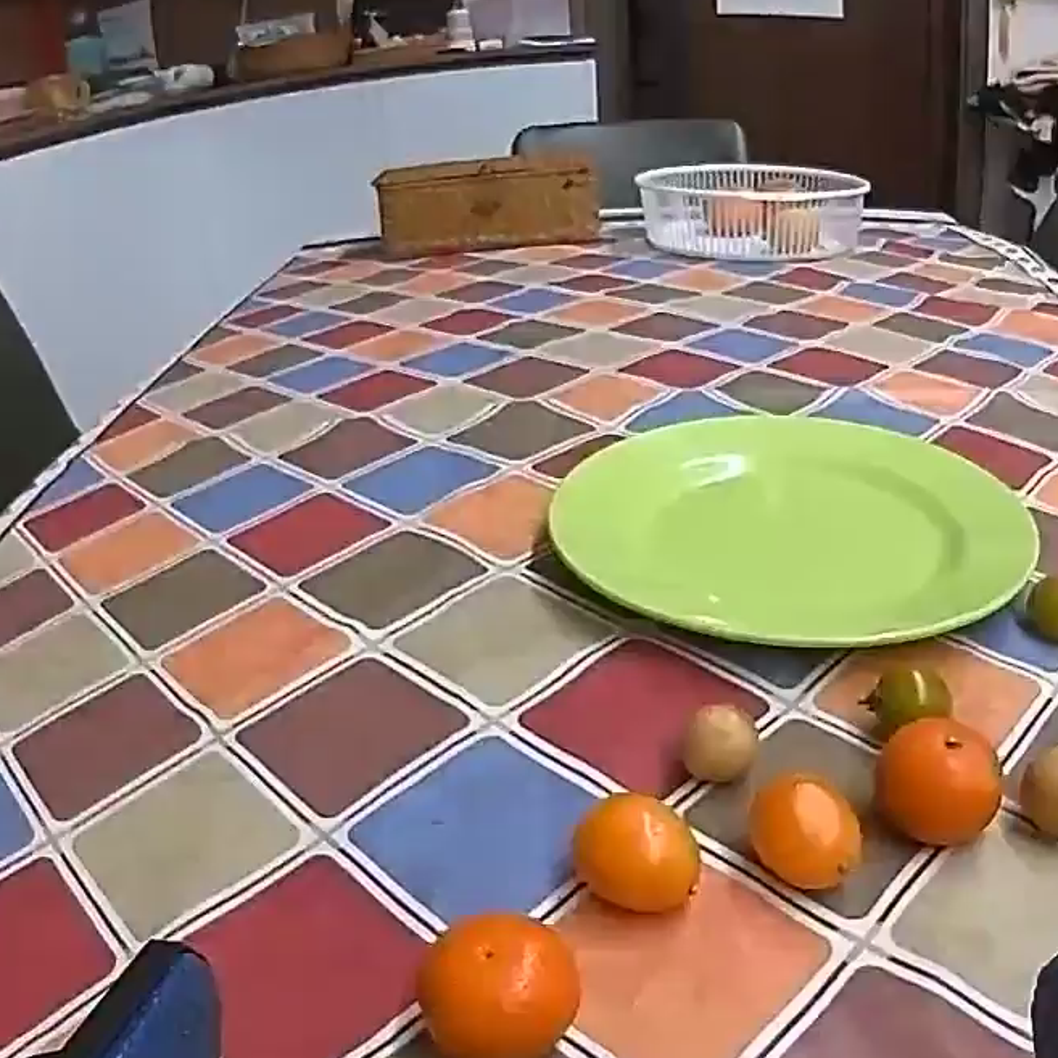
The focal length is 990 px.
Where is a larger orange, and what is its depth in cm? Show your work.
Position in the image: (498, 987)
Endpoints: (417, 990), (580, 990)
Size in the image = 580 − 417 = 163 px
Real size ≈ 3.9 cm
Depth = focal length × real size / size in the image = 990 × 3.9 / 163 = 23.7 cm
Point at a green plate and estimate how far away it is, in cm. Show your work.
Position in the image: (759, 530)
Endpoints: (549, 522), (1037, 541)
Size in the image = √((1037 − 549)² + (541 − 522)²) = 488 px
Real size ≈ 21.7 cm
Depth = focal length × real size / size in the image = 990 × 21.7 / 488 = 44.0 cm
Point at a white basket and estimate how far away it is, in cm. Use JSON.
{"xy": [704, 210], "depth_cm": 93.1}
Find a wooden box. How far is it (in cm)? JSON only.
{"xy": [480, 203], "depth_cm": 102.2}
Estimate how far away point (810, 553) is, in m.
0.43
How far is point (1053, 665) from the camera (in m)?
0.37
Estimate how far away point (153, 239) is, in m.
1.64
